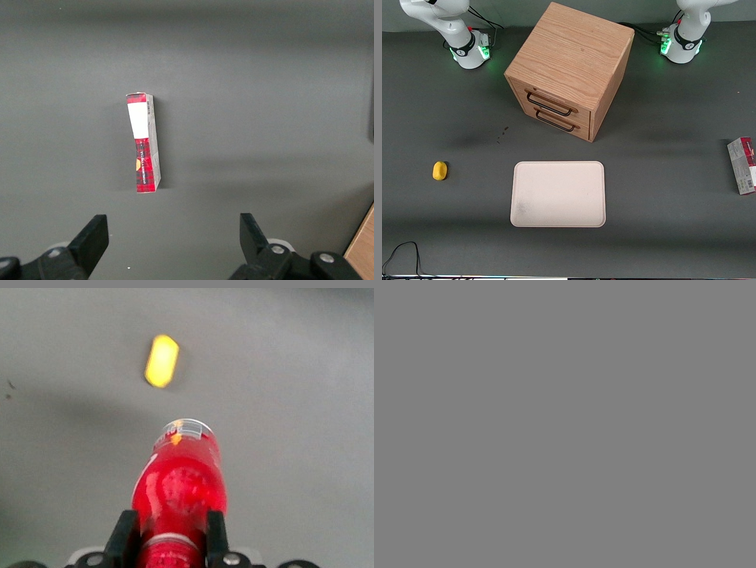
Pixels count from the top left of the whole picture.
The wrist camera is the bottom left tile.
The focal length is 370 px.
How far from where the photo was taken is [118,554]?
0.121m

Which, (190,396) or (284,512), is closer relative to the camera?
(190,396)

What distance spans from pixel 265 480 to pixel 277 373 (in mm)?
193

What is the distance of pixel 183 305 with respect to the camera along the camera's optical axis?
1.924 feet

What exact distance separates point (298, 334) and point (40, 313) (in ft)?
1.398

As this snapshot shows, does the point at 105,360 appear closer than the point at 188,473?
No

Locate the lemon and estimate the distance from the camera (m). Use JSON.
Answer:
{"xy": [161, 360], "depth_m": 0.568}

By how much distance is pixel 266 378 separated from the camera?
0.612m

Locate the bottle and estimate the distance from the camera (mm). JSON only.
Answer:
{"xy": [177, 505], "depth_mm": 151}

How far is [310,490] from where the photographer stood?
662 millimetres

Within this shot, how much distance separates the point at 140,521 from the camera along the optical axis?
150 millimetres

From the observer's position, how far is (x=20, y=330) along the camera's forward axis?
1.986 feet

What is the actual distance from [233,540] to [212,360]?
335mm

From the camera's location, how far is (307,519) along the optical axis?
2.222 ft

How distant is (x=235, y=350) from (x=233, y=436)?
5.88 inches

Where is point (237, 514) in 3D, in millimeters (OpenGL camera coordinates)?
(93, -156, -678)

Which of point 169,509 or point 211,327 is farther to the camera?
point 211,327

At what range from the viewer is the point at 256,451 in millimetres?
646

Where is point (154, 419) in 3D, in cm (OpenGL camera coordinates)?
(-5.5, 1.6, -63.7)
